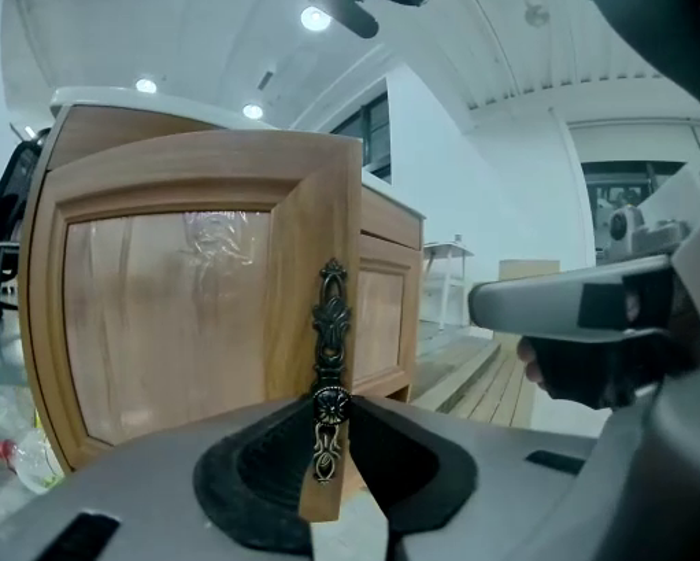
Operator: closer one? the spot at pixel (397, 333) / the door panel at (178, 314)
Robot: the door panel at (178, 314)
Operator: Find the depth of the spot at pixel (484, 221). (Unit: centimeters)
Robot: about 211.8 centimeters
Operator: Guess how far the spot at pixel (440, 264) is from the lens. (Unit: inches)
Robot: about 88.1 inches
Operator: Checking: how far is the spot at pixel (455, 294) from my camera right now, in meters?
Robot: about 2.114 meters
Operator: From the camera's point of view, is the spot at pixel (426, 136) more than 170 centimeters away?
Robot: yes
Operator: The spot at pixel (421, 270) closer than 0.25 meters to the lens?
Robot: no
